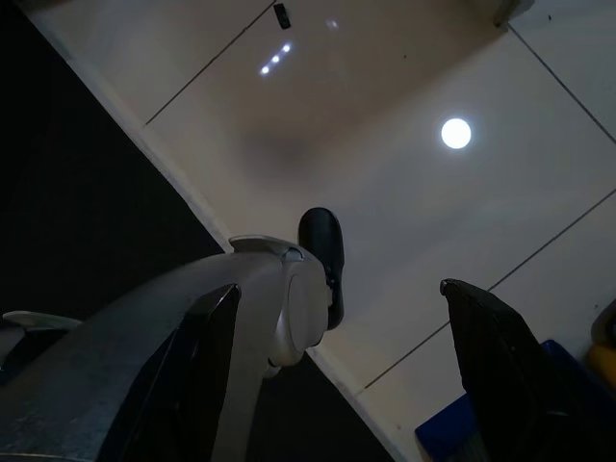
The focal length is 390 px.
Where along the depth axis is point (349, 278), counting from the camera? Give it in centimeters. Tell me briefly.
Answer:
About 63.3cm.
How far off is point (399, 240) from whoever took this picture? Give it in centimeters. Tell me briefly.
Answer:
61.8cm, roughly.
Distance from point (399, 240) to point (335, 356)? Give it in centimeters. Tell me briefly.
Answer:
approx 21.7cm
